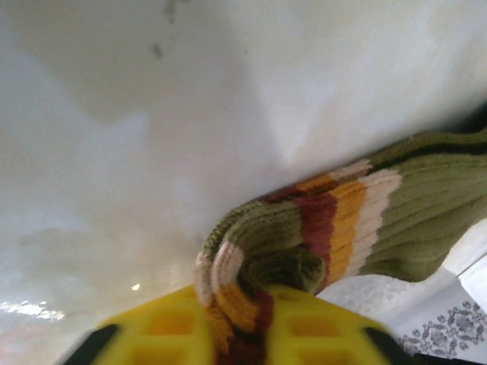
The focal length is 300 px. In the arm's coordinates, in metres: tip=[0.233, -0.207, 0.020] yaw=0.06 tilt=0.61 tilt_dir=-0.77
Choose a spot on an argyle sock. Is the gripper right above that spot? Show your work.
Argyle sock: pixel (388, 214)
Where the gripper would land: (230, 270)
Offset right in the picture ~ 0.049 m
Offset up in the picture ~ 0.017 m
Picture right, in the arm's axes = (cos(yaw), sin(yaw)) = (cos(0.06), sin(0.06)) = (0.998, 0.060)
Picture up, in the arm's axes = (-sin(yaw), cos(yaw)) = (-0.060, 0.998)
Move = offset right * picture right + offset up * picture up = 0.049 * (0.998, 0.060) + 0.017 * (-0.060, 0.998) = (0.048, 0.020) m
New position = tip + move = (0.233, -0.207) + (0.048, 0.020) = (0.281, -0.187) m
Distance to move = sqrt(0.048**2 + 0.020**2) = 0.052 m
Lined up (within 0.02 m)? 0.052 >= 0.02, so no
